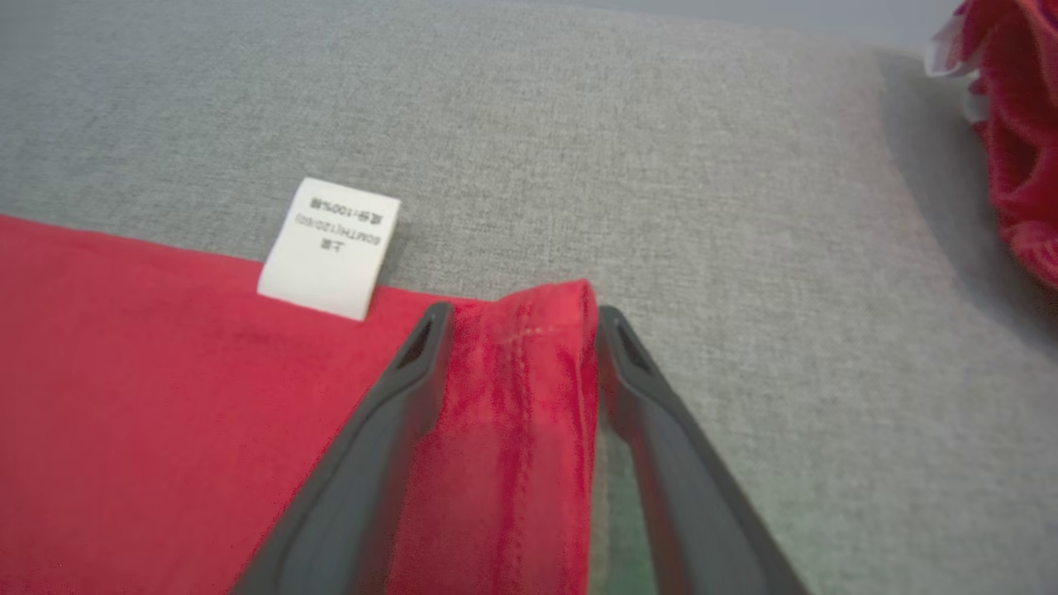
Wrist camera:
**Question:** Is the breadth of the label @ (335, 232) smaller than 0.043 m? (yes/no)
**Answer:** yes

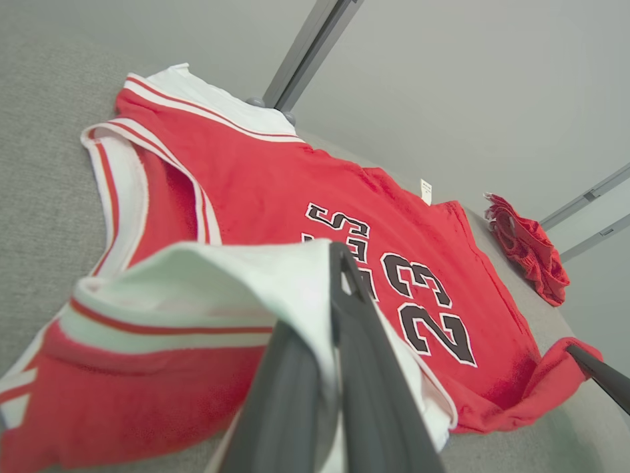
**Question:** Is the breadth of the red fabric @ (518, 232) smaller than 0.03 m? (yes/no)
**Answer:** no

